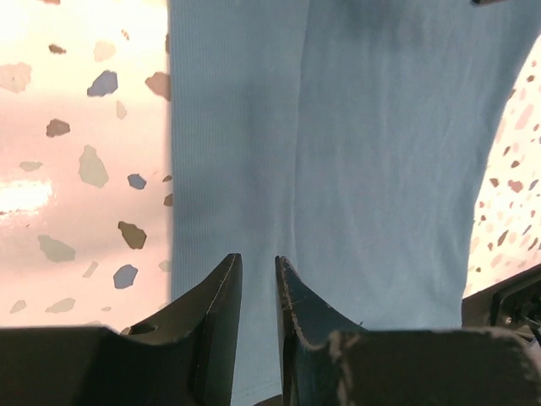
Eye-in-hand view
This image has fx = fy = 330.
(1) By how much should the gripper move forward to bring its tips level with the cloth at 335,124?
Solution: about 4.1 inches
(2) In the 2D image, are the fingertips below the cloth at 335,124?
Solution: yes
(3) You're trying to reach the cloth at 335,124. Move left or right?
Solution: right
